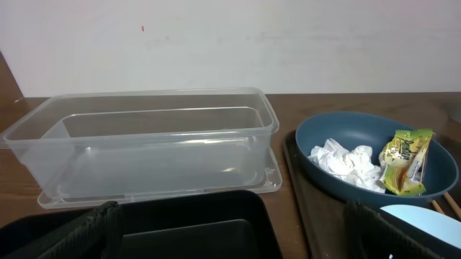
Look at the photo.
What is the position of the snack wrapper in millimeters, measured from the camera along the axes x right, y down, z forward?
[238, 34, 320]

